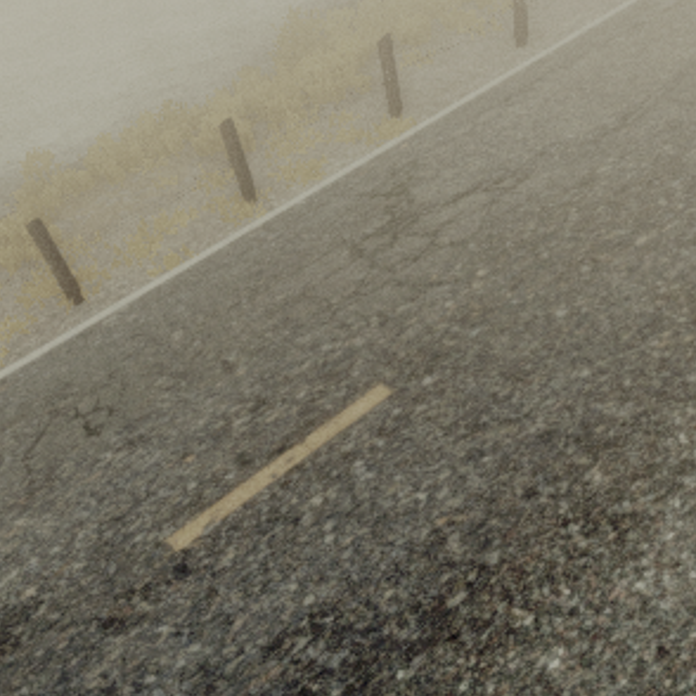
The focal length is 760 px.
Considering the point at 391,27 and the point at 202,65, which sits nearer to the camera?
the point at 391,27

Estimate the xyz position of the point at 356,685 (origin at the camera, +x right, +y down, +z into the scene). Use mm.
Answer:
(52, 2148, 4507)

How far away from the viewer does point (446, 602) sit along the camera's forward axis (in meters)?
4.84

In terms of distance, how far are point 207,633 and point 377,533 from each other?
1.39 m

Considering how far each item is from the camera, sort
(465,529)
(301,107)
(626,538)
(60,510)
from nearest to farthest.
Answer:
(626,538) → (465,529) → (60,510) → (301,107)

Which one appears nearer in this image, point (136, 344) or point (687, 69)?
point (136, 344)

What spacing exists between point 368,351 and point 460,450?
1.58 meters

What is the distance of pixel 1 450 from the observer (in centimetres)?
718

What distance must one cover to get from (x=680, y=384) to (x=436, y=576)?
258 cm

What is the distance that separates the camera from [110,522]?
6.08 m

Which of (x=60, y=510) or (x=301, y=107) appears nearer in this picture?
(x=60, y=510)

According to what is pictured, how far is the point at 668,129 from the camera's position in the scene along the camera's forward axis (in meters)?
9.02

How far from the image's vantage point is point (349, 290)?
793 cm

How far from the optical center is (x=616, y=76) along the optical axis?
10407mm

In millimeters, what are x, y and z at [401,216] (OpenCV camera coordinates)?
(625, -1374, 8870)

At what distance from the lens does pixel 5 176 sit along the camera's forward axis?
13.6 meters

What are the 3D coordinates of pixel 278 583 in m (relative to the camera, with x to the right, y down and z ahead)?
(-0.50, 1.70, 5.24)

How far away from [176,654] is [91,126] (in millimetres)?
11613

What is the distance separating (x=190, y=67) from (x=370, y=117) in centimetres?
552

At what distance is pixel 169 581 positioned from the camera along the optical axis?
546cm

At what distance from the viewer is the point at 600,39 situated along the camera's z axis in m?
11.6

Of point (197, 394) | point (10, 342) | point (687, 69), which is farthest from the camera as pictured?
point (687, 69)

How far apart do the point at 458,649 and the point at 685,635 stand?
4.67 ft
